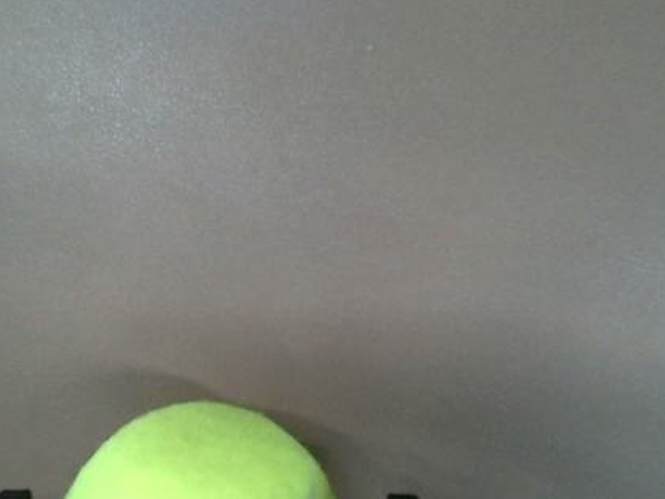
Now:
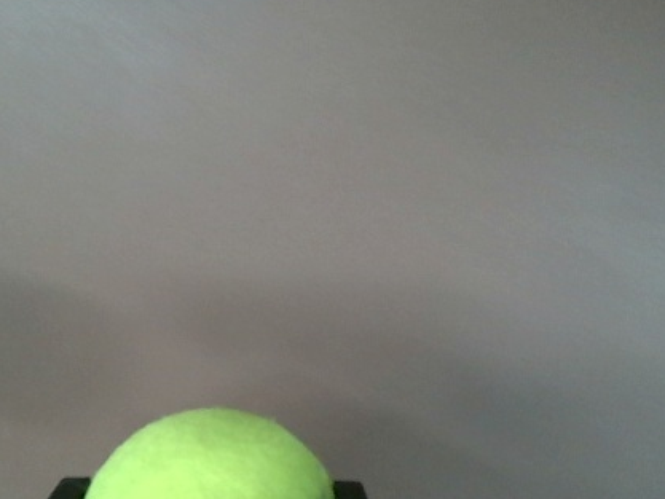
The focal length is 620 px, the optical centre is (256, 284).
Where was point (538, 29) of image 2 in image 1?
out of view
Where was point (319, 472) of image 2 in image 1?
moved
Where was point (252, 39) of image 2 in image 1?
out of view
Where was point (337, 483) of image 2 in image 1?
on the gripper
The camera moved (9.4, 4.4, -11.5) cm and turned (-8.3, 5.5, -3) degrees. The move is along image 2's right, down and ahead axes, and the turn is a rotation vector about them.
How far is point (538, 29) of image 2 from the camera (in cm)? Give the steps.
Match in image 1: out of view, so can't triangulate
Depth ≈ 26.8 cm
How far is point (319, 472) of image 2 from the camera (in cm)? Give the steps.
Match in image 1: it moved, so can't triangulate
Depth ≈ 15.1 cm
